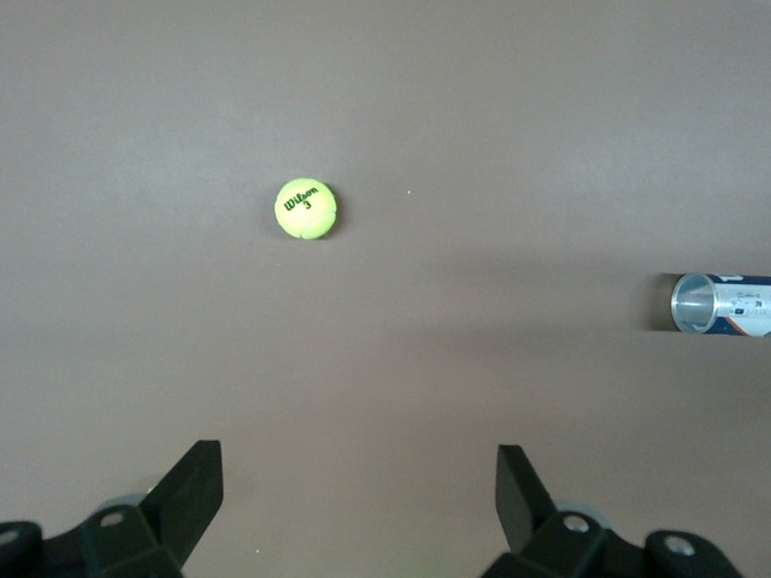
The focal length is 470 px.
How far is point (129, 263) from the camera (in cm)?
57.7
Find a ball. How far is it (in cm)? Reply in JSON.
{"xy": [306, 207], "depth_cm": 51.3}
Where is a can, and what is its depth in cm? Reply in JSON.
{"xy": [711, 304], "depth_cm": 54.4}
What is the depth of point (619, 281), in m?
0.59
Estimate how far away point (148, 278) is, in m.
0.58
